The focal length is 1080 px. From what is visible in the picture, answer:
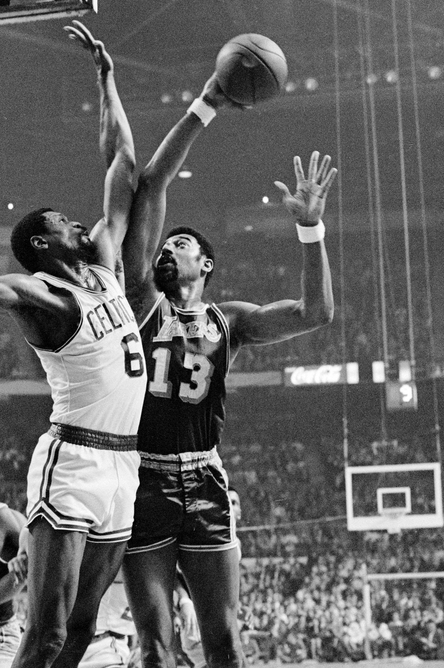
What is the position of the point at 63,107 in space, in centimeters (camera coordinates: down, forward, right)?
(-529, 2518, -371)

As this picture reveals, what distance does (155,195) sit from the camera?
4823 mm

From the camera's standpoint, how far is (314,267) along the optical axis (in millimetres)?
4548

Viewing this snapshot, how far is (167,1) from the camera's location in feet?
76.8

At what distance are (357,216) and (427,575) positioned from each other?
9.57 metres

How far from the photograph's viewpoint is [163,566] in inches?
167

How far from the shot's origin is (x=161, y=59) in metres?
24.9

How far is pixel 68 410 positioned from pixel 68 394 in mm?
64

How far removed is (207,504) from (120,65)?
72.0 ft

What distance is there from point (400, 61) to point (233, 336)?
21398mm

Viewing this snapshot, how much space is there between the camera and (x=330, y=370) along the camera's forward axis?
26.2 meters

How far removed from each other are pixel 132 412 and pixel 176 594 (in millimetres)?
2868

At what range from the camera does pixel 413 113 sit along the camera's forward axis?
84.7ft

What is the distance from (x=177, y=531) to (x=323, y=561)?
67.7ft

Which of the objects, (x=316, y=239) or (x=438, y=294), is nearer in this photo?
(x=316, y=239)

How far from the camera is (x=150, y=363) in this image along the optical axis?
455 cm

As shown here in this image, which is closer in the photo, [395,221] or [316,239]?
[316,239]

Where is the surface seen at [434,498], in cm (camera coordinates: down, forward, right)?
(343, 2268, 442)

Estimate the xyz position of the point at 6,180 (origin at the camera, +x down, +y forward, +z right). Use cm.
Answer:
(-378, 2641, -531)

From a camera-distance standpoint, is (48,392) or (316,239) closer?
(316,239)

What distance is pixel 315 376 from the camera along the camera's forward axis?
26.3 meters
